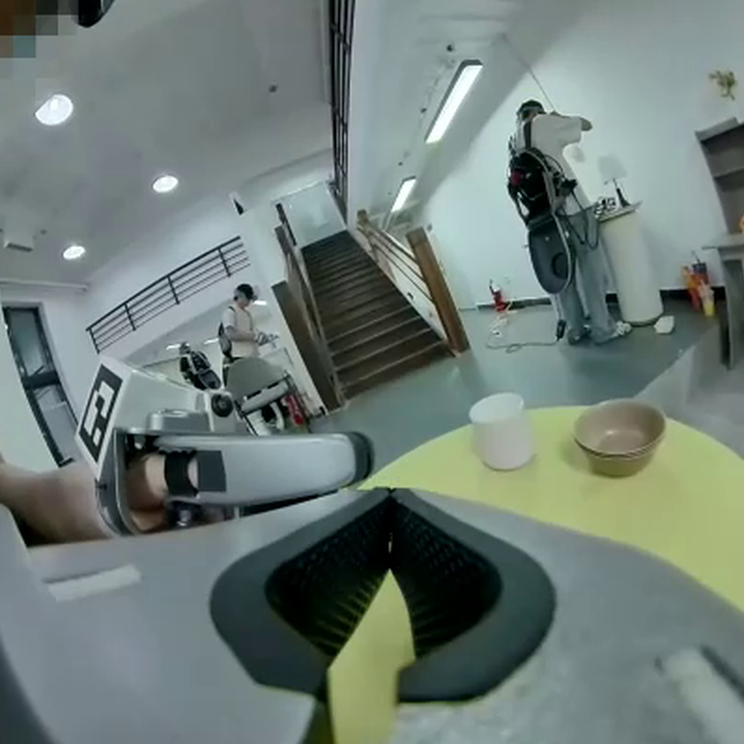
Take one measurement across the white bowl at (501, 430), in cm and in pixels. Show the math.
True span ~ 8.2 cm
Edge pixels: (473, 439), (529, 425)
Span in pixels = sqrt((529 - 473)**2 + (439 - 425)**2) = 58 px
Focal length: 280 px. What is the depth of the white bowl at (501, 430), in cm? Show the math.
Depth = focal length * true span / span in pixels = 280 * 8.2 / 58 = 39.6 cm
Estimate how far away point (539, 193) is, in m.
1.547
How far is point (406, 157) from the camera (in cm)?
341.5
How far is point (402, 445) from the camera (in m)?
1.492
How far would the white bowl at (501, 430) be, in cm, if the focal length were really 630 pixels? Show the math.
Depth = focal length * true span / span in pixels = 630 * 8.2 / 58 = 89.1 cm
